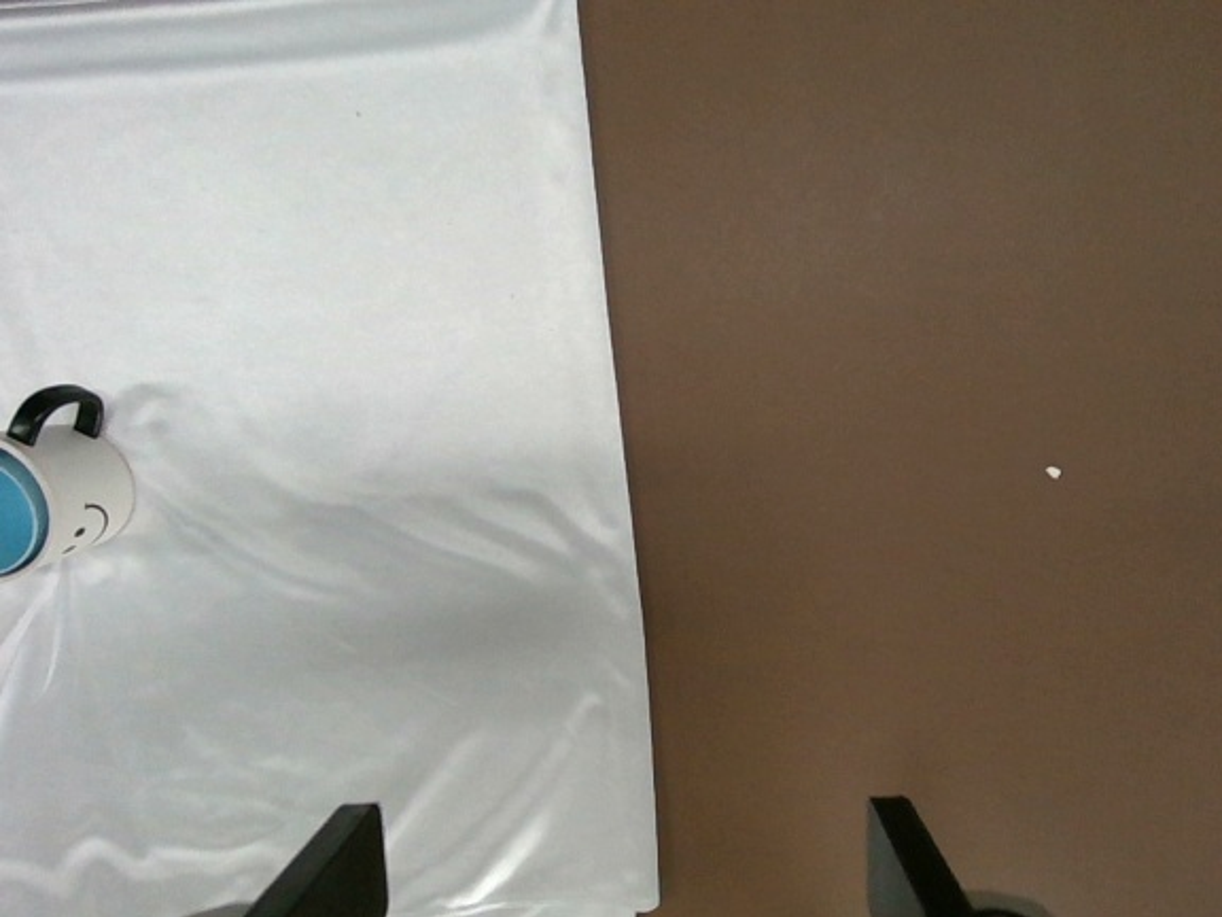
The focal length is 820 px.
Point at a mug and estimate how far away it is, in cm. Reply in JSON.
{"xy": [94, 487], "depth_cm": 54.4}
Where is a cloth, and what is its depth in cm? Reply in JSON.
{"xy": [342, 319], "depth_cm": 55.5}
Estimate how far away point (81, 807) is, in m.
0.64
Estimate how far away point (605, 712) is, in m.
0.62
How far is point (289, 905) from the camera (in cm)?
11.4
